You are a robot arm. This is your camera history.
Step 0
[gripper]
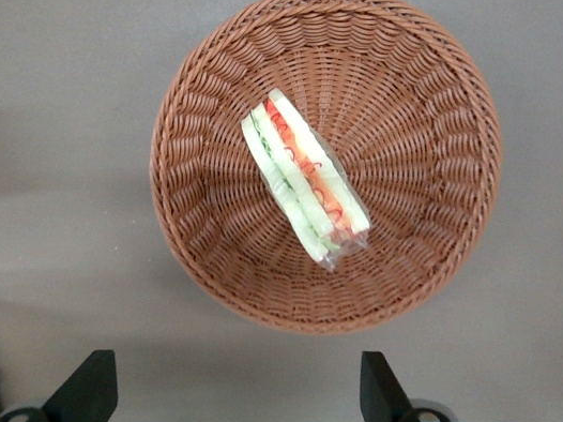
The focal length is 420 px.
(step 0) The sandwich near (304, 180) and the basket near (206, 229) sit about 13.1 cm from each other.
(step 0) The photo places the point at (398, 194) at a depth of 39.7 cm.
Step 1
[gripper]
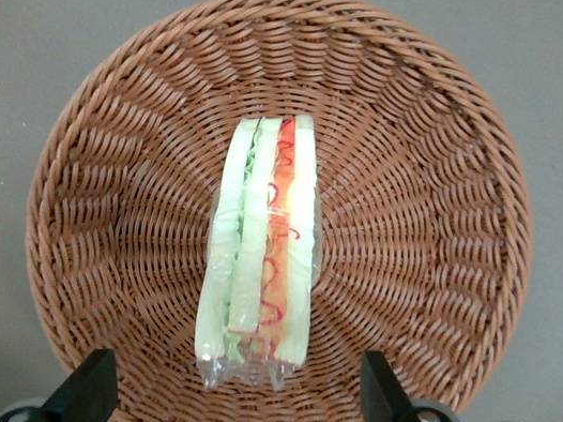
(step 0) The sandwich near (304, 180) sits 30.6 cm from the camera.
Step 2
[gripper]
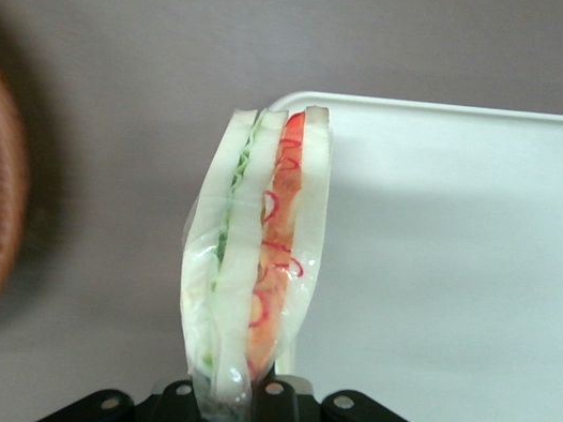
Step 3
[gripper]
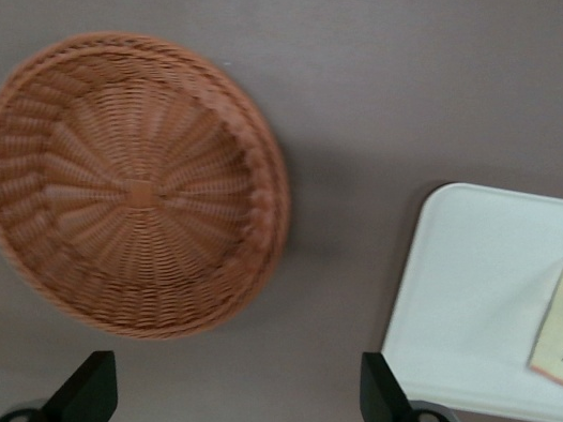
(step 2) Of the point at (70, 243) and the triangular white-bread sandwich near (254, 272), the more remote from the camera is the point at (70, 243).
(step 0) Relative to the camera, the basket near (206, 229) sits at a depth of 39.4 cm.
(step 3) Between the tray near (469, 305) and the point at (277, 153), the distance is 27.8 cm.
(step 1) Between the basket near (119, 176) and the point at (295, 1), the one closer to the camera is the point at (295, 1).
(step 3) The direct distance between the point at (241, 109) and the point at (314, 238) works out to 16.2 cm.
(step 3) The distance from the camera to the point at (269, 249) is 38.6 cm.
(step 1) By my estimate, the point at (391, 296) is 28.4 cm from the camera.
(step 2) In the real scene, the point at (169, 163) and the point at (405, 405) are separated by 25.5 cm, point to point.
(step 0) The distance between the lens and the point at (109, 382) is 14.1 cm.
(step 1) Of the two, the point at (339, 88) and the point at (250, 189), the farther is the point at (339, 88).
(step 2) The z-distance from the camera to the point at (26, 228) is 30.0 cm.
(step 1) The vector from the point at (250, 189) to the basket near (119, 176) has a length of 11.2 cm.
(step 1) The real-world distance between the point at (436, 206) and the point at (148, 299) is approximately 20.6 cm.
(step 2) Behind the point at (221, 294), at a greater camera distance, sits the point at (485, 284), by 15.8 cm.
